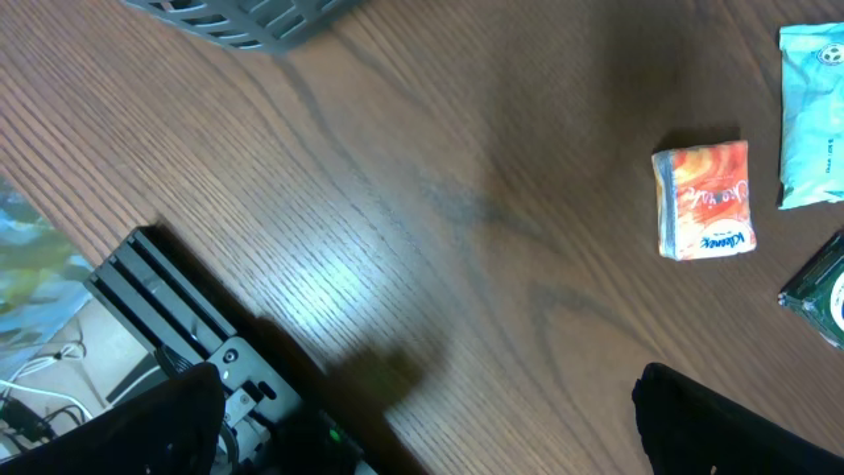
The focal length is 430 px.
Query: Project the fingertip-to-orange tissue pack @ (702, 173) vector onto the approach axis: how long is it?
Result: 0.191m
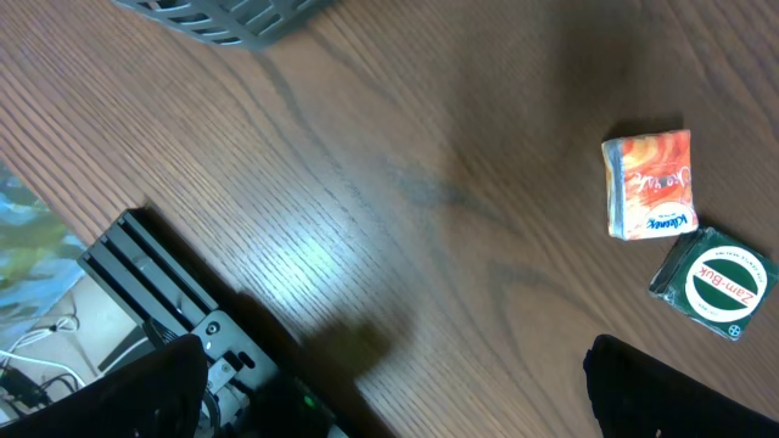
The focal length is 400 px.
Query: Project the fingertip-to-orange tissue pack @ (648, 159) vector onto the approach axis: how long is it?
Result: 0.191m
